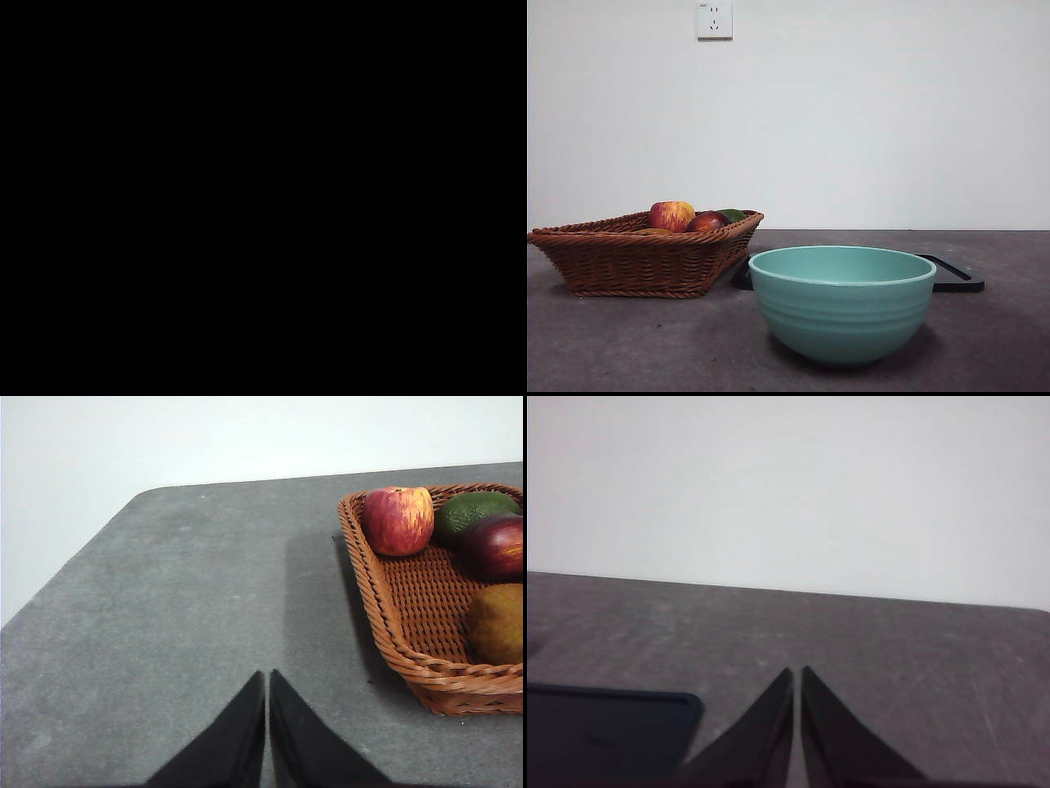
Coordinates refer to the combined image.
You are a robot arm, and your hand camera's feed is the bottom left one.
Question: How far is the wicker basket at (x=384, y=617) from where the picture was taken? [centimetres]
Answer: 23.5

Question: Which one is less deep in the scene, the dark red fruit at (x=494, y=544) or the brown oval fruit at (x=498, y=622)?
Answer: brown oval fruit

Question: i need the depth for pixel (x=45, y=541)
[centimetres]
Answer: 77.5

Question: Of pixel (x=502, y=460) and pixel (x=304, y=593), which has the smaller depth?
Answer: pixel (x=304, y=593)

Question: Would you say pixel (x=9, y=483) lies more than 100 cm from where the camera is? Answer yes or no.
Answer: No.

